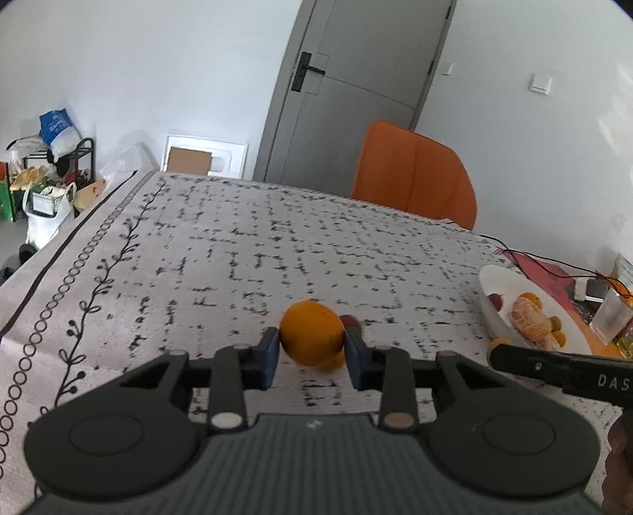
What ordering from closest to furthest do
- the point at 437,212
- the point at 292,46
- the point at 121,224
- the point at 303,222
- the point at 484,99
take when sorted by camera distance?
the point at 121,224 → the point at 303,222 → the point at 437,212 → the point at 484,99 → the point at 292,46

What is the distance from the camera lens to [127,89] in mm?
1165

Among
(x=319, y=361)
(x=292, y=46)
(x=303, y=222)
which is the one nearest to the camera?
(x=319, y=361)

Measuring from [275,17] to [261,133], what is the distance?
0.69 meters

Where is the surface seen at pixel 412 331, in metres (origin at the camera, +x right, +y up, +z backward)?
(0.090, -0.061, -0.252)

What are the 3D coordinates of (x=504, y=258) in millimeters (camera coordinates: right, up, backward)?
(382, 12, -499)

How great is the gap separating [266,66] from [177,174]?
50.23 inches

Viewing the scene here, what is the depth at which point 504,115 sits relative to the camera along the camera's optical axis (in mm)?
986

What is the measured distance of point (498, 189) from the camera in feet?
3.46

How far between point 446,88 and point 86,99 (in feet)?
6.87

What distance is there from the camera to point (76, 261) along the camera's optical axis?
0.20 metres

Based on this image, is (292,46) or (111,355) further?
(292,46)

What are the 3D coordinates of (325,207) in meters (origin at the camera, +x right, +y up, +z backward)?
(0.018, 0.087, -0.444)

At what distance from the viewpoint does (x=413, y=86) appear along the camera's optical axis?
1493mm

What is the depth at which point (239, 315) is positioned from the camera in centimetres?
20.6

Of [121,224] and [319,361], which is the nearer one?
[319,361]

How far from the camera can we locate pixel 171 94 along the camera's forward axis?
126.4 centimetres

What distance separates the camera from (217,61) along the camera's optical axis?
122.3 centimetres

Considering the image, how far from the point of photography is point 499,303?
1.003ft

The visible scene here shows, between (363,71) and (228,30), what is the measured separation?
2.587 ft

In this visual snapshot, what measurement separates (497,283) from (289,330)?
0.33m

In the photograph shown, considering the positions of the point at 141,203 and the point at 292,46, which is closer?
the point at 141,203

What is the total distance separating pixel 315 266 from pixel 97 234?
0.741 feet
